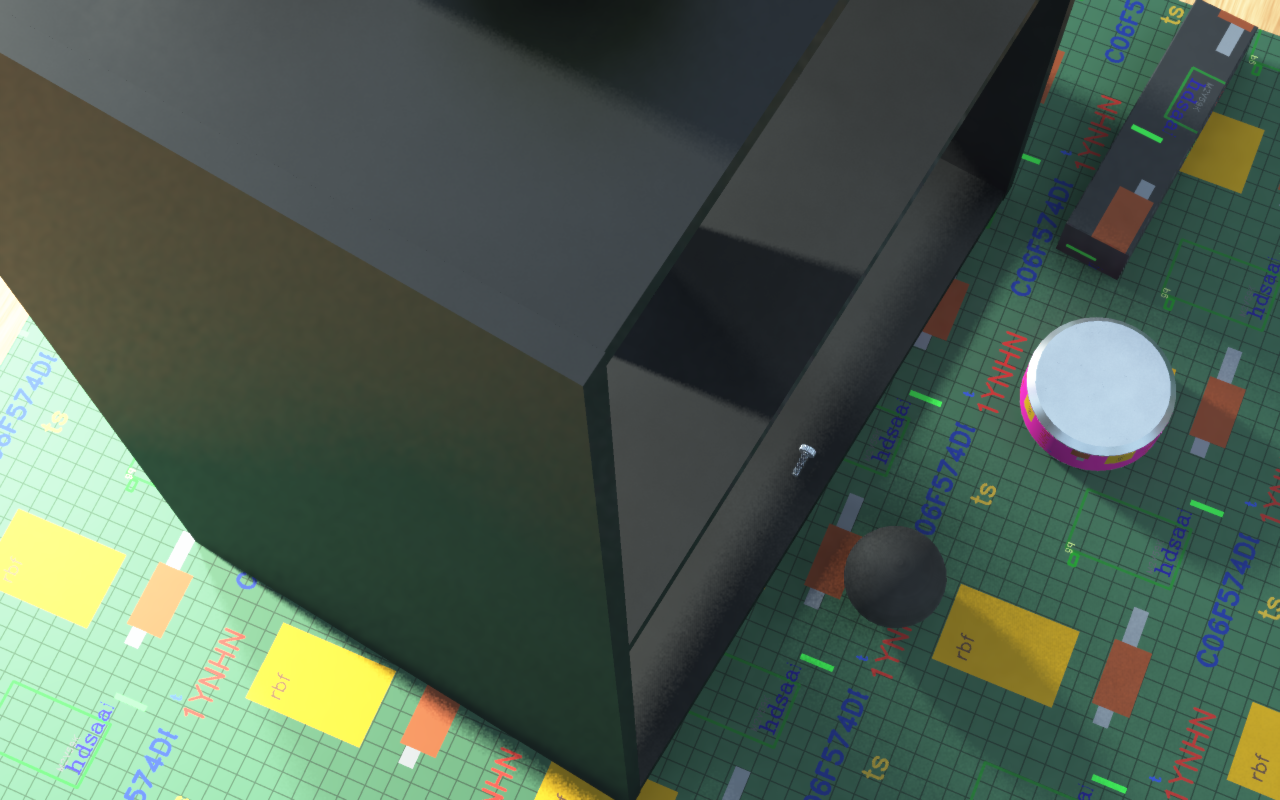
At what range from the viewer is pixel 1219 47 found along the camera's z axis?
1.268 meters

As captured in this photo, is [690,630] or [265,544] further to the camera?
[690,630]

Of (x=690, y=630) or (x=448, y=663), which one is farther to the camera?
(x=690, y=630)

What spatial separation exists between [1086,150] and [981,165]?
0.257ft

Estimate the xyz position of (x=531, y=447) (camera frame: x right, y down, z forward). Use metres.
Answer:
(-0.032, 0.014, 0.623)

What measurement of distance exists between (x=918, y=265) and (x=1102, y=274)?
11.2cm

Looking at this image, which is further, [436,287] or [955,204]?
[955,204]

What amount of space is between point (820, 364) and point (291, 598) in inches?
13.12

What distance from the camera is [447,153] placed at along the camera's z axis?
56.8cm

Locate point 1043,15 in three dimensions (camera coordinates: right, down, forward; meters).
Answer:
(0.209, -0.199, 1.084)

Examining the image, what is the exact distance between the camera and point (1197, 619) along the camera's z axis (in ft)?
3.874

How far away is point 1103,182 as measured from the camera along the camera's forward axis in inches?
48.71

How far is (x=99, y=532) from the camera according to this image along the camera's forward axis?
1.208 meters

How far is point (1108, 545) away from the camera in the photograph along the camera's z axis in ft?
3.927

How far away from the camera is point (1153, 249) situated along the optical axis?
49.67 inches

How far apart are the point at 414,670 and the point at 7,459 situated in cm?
28.0

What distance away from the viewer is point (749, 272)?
0.901 metres
